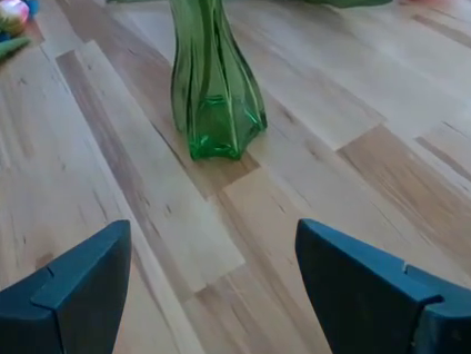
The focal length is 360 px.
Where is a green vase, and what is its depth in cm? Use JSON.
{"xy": [216, 96], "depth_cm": 21.6}
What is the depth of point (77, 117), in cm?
30.6
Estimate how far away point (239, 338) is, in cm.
18.4
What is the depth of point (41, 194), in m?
0.27
